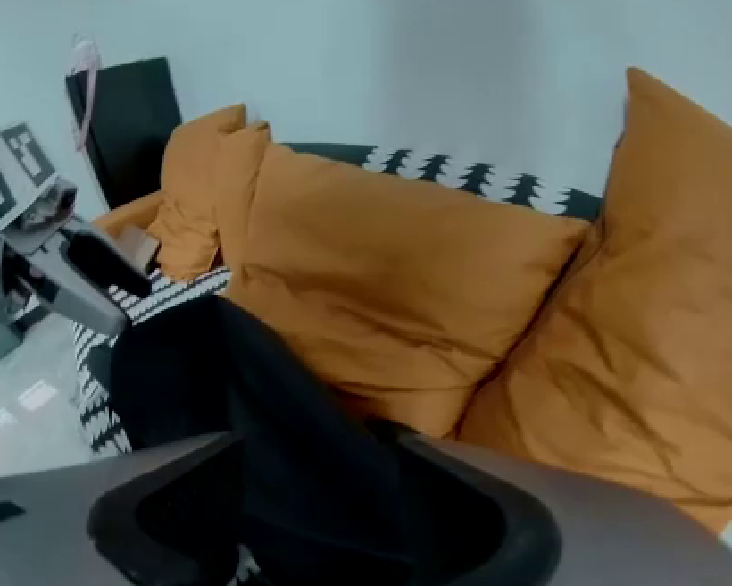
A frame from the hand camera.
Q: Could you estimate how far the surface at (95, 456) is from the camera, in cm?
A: It's 25.0 cm away.
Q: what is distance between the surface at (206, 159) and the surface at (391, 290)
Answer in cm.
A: My estimate is 59.4 cm.
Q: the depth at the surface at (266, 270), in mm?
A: 419 mm.
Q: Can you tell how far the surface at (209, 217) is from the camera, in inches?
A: Close to 23.4 in.
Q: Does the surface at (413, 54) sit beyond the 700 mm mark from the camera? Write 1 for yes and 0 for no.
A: 0
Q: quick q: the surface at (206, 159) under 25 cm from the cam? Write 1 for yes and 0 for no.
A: 0
